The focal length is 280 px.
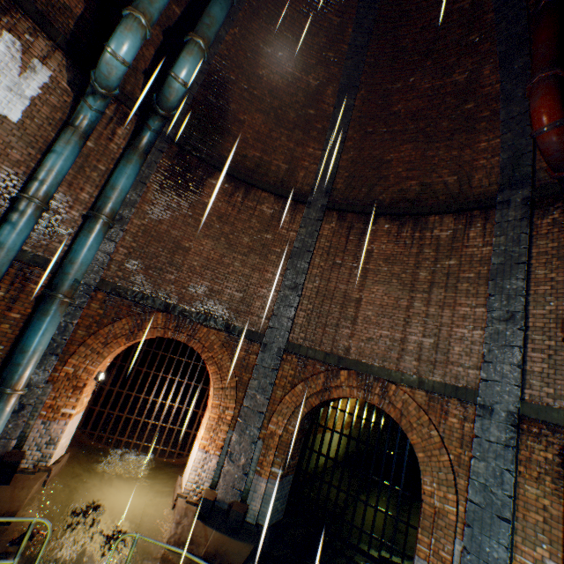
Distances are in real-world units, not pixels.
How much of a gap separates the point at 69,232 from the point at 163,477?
774 centimetres

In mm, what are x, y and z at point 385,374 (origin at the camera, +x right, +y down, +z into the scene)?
(2669, 2397, 7270)

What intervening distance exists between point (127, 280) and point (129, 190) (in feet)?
8.14

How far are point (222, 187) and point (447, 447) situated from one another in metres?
9.41

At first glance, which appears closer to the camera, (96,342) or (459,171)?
(96,342)

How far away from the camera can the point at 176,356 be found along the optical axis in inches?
416

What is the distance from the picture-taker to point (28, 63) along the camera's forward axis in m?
6.36

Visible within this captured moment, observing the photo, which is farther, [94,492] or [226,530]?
[94,492]

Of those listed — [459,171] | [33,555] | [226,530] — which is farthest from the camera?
[459,171]

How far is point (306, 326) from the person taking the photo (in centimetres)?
857

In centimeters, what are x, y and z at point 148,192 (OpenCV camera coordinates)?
(-397, -266, 839)

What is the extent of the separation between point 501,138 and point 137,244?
34.5ft

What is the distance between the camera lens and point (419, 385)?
677cm

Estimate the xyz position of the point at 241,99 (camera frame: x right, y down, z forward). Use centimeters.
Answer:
(-143, -638, 984)

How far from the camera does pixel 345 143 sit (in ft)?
33.2

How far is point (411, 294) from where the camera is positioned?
7.85m

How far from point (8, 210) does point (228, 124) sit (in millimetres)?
6712

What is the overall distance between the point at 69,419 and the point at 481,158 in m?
13.1

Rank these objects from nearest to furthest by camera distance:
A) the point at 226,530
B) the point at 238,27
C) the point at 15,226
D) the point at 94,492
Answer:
the point at 15,226
the point at 226,530
the point at 94,492
the point at 238,27

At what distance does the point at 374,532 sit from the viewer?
9.88 meters

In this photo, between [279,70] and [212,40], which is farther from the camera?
[279,70]

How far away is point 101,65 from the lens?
5930mm

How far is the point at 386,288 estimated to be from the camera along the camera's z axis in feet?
27.1
